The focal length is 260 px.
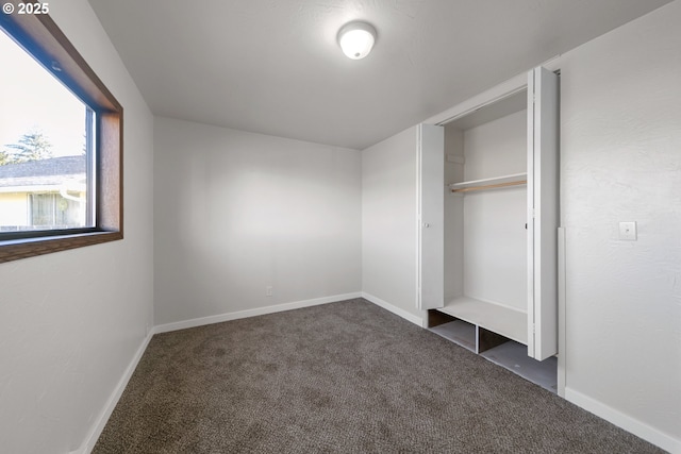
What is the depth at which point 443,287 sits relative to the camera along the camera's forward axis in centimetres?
292

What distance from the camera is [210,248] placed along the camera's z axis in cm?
309

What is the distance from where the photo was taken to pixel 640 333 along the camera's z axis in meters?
1.49

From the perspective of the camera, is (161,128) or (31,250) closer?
(31,250)

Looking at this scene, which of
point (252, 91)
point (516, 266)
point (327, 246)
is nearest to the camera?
point (252, 91)

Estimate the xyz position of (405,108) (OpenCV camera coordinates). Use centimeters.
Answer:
(69, -125, 271)

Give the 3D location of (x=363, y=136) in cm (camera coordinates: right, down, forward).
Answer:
(32, -125, 353)

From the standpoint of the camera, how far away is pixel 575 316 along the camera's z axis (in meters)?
1.75

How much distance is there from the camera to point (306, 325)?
3.02 meters

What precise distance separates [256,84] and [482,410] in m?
3.00

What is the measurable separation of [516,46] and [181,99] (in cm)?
282

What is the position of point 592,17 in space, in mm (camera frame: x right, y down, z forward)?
(1468, -1223, 1490)

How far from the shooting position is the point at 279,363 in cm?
225

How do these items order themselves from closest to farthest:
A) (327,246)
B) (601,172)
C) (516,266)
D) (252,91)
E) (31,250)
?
1. (31,250)
2. (601,172)
3. (252,91)
4. (516,266)
5. (327,246)

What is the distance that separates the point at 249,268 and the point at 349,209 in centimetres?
172

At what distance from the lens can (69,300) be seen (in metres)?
1.21

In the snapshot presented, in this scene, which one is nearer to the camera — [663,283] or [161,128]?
[663,283]

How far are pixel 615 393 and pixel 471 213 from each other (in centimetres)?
203

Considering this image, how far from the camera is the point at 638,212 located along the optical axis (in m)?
1.50

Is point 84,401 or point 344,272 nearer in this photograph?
point 84,401

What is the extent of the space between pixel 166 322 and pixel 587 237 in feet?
12.9

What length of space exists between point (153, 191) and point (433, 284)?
128 inches

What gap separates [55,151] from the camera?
4.32 ft
